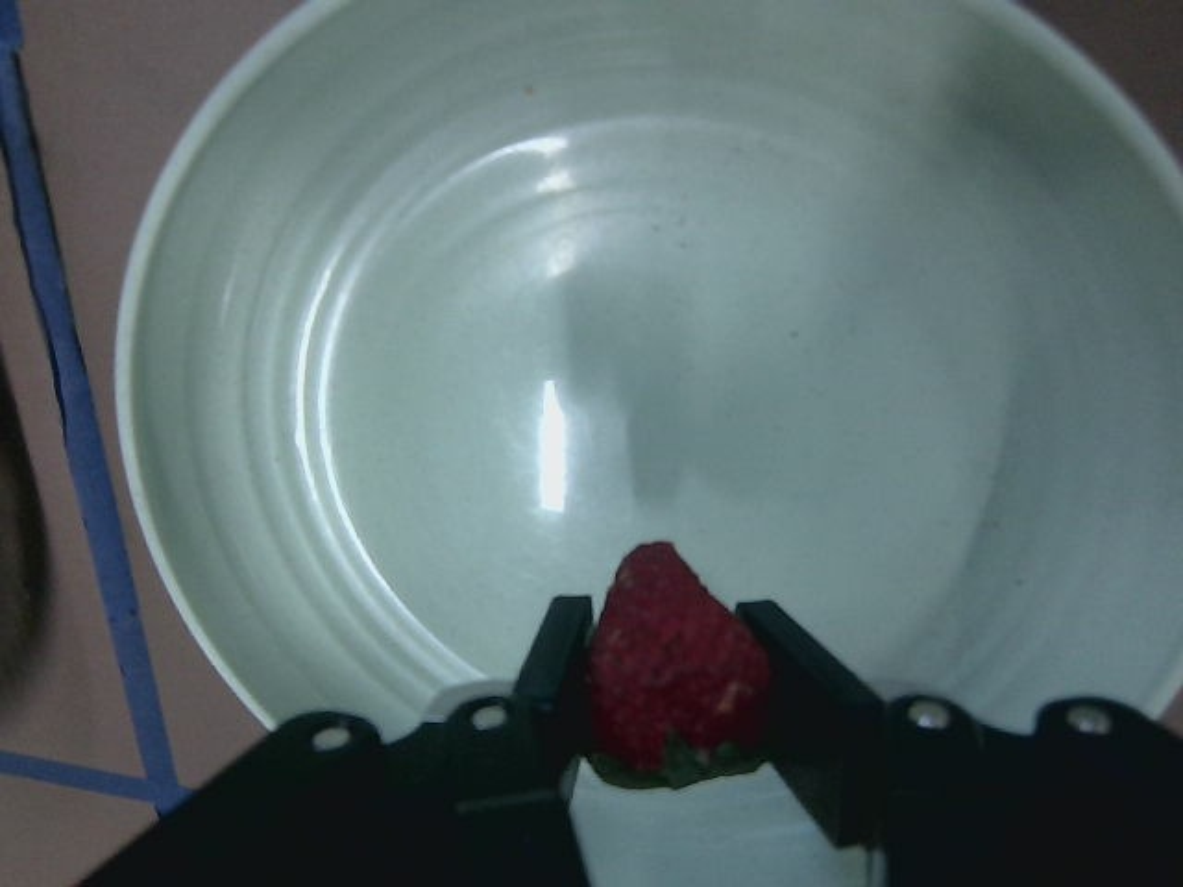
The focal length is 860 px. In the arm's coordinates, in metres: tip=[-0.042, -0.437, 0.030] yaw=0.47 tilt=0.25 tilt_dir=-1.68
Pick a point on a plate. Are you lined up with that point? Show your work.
Plate: pixel (514, 291)
Spot straight below the gripper: (668, 650)
Error right in the picture: about -0.033 m
Error up in the picture: about 0.059 m
Picture right, in the arm's axes = (cos(yaw), sin(yaw)) = (cos(0.47), sin(0.47)) = (0.892, 0.453)
Picture up, in the arm's axes = (-sin(yaw), cos(yaw)) = (-0.453, 0.892)
Move = error right * picture right + error up * picture up = -0.033 * (0.892, 0.453) + 0.059 * (-0.453, 0.892) = (-0.056, 0.038) m
Goal = tip + move = (-0.042, -0.437) + (-0.056, 0.038) = (-0.098, -0.399) m
Distance to move = sqrt((-0.056)^2 + 0.038^2) = 0.068 m
Lined up (within 0.02 m)? 0.068 >= 0.02, so no
